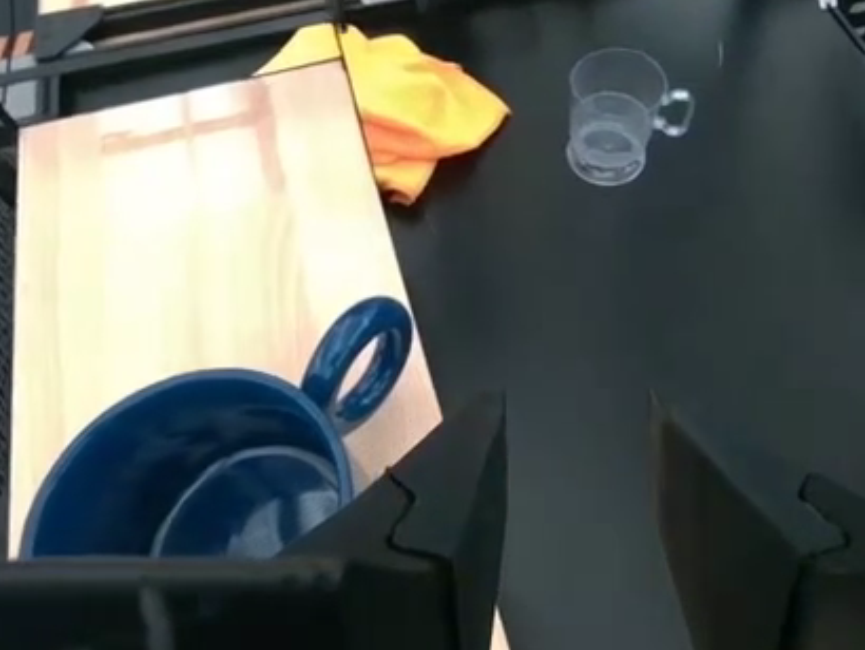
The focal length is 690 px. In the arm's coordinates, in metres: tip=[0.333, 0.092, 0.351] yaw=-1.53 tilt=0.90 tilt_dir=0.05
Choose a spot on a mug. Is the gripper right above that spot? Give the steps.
Mug: pixel (203, 473)
Going straight down, the gripper lands at: (539, 640)
Error right in the picture ≈ -0.144 m
Error up in the picture ≈ 0.048 m
Picture right, in the arm's axes = (cos(yaw), sin(yaw)) = (cos(-1.53), sin(-1.53)) = (0.041, -0.999)
Picture up, in the arm's axes = (-sin(yaw), cos(yaw)) = (0.999, 0.041)
Move = error right × picture right + error up × picture up = -0.144 × (0.041, -0.999) + 0.048 × (0.999, 0.041) = (0.042, 0.146) m
Goal = tip + move = (0.333, 0.092) + (0.042, 0.146) = (0.375, 0.238) m
Length of the move = √(0.042² + 0.146²) = 0.152 m
Lined up (within 0.02 m)? 0.152 ≥ 0.02, so no
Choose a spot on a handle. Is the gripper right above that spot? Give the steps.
Handle: pixel (376, 319)
Going straight down, the gripper lands at: (539, 640)
Error right in the picture ≈ -0.068 m
Error up in the picture ≈ 0.097 m
Picture right, in the arm's axes = (cos(yaw), sin(yaw)) = (cos(-1.53), sin(-1.53)) = (0.041, -0.999)
Picture up, in the arm's axes = (-sin(yaw), cos(yaw)) = (0.999, 0.041)
Move = error right × picture right + error up × picture up = -0.068 × (0.041, -0.999) + 0.097 × (0.999, 0.041) = (0.094, 0.072) m
Goal = tip + move = (0.333, 0.092) + (0.094, 0.072) = (0.427, 0.164) m
Length of the move = √(0.094² + 0.072²) = 0.118 m
Lined up (within 0.02 m)? 0.118 ≥ 0.02, so no
